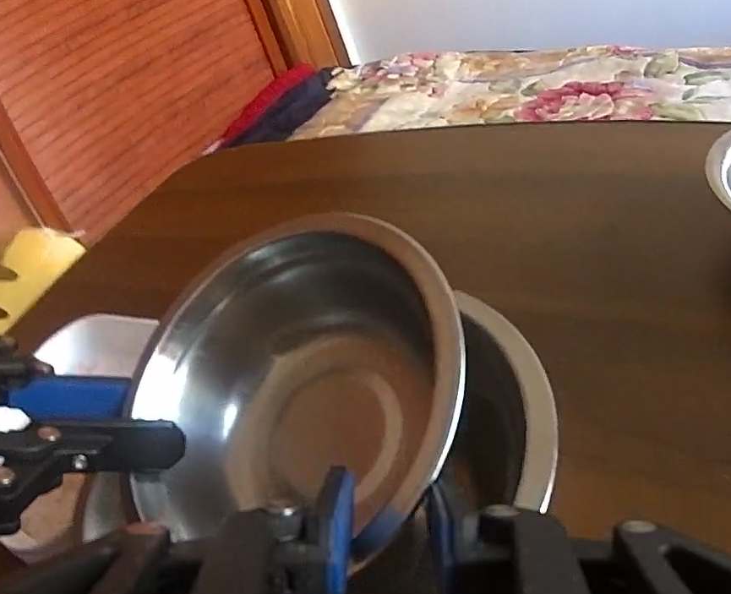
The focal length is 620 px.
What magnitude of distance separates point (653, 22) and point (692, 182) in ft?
5.665

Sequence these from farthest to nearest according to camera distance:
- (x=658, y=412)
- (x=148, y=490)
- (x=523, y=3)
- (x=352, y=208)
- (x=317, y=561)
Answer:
(x=523, y=3) → (x=352, y=208) → (x=658, y=412) → (x=148, y=490) → (x=317, y=561)

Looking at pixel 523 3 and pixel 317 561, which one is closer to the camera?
pixel 317 561

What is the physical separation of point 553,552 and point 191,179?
56.4cm

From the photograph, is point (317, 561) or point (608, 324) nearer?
point (317, 561)

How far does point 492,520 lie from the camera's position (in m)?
0.093

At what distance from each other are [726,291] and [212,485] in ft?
0.740

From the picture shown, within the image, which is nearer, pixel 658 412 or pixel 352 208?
pixel 658 412

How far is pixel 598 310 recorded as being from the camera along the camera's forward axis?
0.266 meters

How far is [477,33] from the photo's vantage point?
201.6 centimetres

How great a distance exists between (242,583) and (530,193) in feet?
1.053

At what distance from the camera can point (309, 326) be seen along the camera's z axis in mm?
198

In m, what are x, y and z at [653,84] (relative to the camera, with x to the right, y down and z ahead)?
(0.531, -0.407, 1.035)

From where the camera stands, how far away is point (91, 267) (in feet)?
1.688

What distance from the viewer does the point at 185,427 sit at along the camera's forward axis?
19.5 centimetres

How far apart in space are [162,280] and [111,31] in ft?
2.685

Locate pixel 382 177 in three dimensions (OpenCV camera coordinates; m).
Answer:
(0.012, -0.084, 0.436)

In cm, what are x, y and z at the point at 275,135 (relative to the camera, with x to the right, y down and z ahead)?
(-18.3, -32.9, 123.9)

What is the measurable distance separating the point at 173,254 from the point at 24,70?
2.275 feet

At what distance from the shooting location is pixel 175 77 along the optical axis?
3.779 feet

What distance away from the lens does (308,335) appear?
0.198 metres

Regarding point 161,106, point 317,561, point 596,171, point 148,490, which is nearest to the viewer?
point 317,561

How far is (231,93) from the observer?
4.179 feet
